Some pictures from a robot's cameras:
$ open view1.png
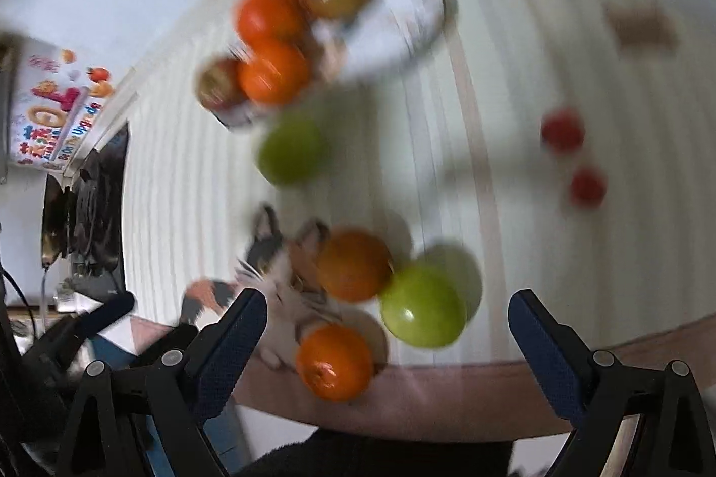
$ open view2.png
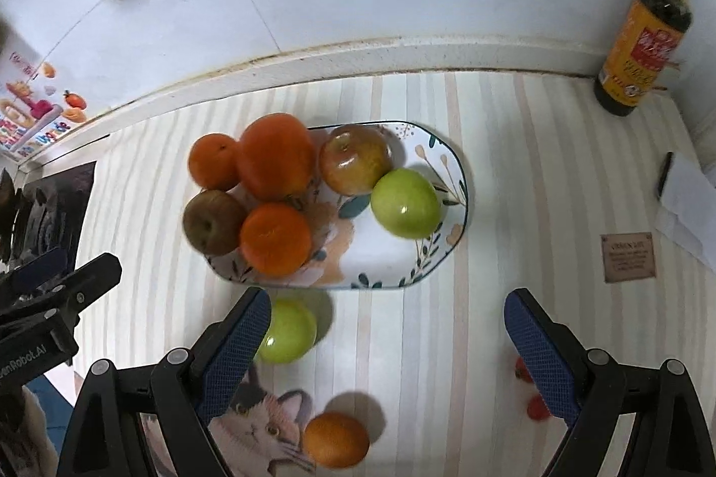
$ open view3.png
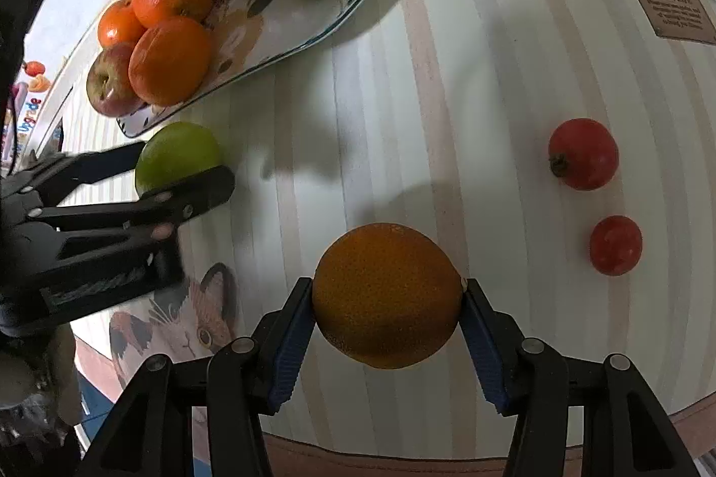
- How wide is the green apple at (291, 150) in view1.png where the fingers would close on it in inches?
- Around 2.4 inches.
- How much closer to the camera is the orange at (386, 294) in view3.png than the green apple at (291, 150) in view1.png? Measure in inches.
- 5.9 inches.
